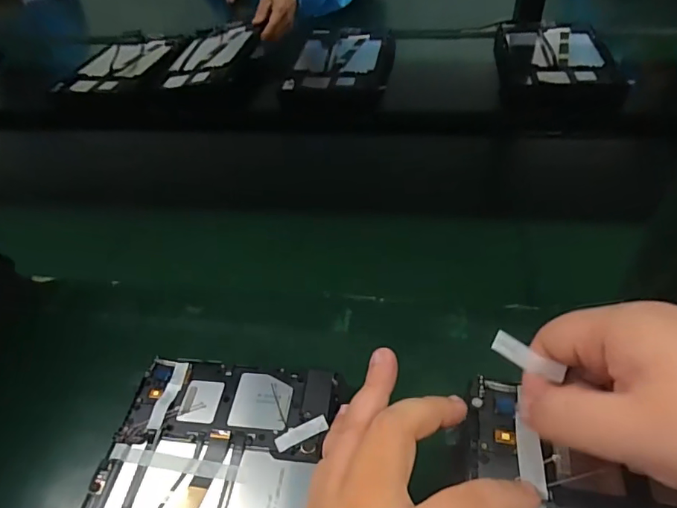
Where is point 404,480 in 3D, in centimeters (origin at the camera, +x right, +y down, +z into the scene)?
(2.6, 9.0, 18.7)

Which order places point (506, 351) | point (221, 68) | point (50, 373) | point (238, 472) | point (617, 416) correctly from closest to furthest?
point (617, 416) < point (506, 351) < point (238, 472) < point (50, 373) < point (221, 68)

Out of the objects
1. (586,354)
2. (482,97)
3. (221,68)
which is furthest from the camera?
(482,97)

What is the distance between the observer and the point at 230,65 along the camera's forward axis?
759 millimetres

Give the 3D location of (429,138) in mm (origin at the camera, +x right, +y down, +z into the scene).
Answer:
(172, -218, 891)

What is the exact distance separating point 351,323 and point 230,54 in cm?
58.0

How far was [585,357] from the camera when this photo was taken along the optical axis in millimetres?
194

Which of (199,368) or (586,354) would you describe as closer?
(586,354)

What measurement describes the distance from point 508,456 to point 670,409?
0.075 m

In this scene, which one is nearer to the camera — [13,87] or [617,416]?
[617,416]

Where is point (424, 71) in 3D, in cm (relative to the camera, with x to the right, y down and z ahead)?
(15.6, -32.8, 84.5)

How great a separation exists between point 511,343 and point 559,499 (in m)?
0.067

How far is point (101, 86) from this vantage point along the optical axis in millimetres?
756

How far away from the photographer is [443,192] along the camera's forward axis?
91.3cm

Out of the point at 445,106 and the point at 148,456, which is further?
the point at 445,106

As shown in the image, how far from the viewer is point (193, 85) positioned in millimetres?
737

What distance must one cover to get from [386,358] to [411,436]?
0.143 ft

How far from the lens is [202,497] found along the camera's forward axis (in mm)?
290

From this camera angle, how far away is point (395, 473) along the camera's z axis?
185 mm

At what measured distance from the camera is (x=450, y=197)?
91.3 cm

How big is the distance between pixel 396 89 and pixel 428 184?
0.187 metres

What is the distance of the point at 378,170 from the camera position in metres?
0.903

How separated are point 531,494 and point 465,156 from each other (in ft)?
2.520
